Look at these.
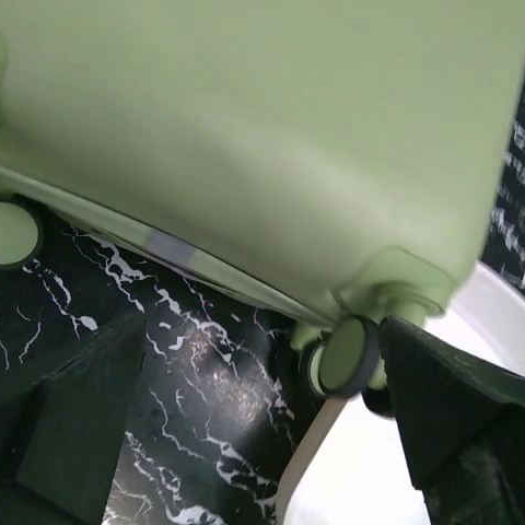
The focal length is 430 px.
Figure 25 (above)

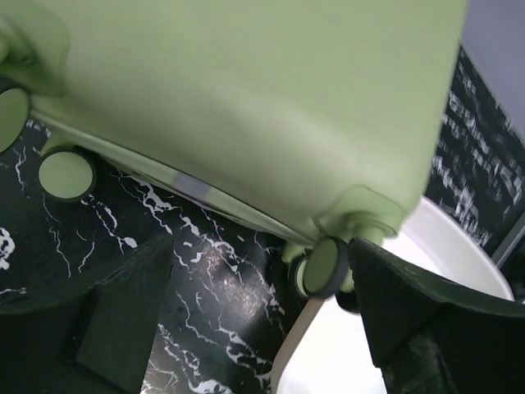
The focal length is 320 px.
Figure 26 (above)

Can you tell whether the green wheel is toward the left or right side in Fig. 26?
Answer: left
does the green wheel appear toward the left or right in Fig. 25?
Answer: left
